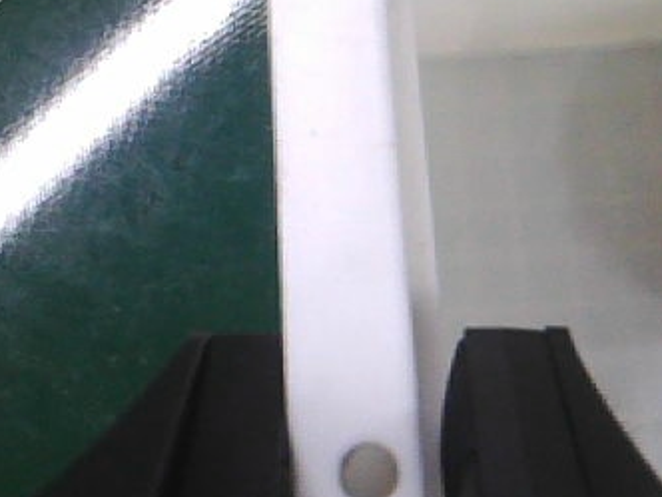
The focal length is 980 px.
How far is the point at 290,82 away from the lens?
0.11m

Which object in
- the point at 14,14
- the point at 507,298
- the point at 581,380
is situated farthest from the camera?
the point at 14,14

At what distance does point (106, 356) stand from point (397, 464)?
0.962 feet

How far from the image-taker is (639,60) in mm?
340

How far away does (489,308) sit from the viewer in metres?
0.32

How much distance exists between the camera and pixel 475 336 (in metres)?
0.10

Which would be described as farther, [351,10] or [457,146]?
[457,146]

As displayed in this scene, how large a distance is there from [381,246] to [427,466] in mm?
22

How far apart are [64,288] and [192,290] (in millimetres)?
48

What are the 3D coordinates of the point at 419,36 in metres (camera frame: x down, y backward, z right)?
(-0.069, -0.315, 0.029)

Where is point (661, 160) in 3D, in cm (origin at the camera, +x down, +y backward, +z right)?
(-3.0, -33.4, 11.4)

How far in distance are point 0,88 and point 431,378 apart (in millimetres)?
343

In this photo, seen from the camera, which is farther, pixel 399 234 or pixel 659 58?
pixel 659 58

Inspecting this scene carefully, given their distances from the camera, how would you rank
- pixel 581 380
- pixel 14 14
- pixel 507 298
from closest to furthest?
pixel 581 380 < pixel 507 298 < pixel 14 14

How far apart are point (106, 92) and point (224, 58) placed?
4.9 centimetres

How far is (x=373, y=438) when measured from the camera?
0.10 m

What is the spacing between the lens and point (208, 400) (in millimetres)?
97

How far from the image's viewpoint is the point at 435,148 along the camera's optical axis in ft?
1.09

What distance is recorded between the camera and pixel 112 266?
382mm

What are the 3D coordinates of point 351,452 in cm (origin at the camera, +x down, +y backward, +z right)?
(1.9, -9.5, 0.2)

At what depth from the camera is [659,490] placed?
0.273 feet

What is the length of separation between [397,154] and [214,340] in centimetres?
2.8

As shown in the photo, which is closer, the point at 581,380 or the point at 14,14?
the point at 581,380
